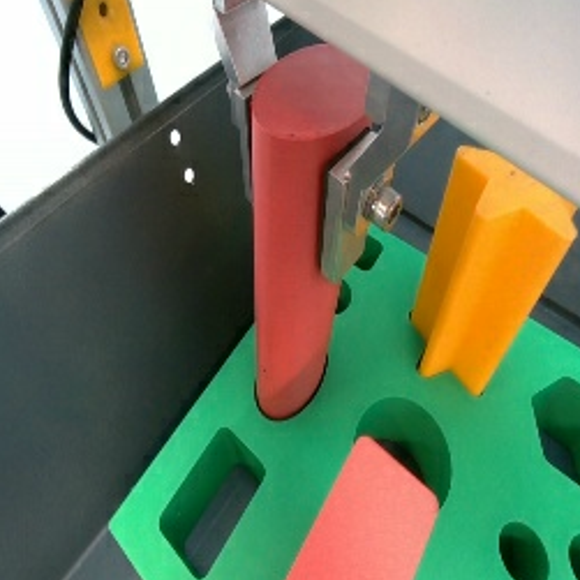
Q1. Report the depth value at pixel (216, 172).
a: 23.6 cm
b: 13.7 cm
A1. a: 23.6 cm

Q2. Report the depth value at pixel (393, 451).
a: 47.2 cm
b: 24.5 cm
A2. b: 24.5 cm

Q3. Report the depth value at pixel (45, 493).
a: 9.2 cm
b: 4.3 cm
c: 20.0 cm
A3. c: 20.0 cm

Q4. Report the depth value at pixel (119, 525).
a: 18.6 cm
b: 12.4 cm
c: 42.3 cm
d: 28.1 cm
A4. a: 18.6 cm

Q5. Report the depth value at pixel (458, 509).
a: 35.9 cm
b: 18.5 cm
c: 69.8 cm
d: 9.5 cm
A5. b: 18.5 cm

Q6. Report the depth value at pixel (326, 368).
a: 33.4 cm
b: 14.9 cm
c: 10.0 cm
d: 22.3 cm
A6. d: 22.3 cm

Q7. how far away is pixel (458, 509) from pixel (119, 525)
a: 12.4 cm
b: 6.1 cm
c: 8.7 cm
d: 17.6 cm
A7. d: 17.6 cm

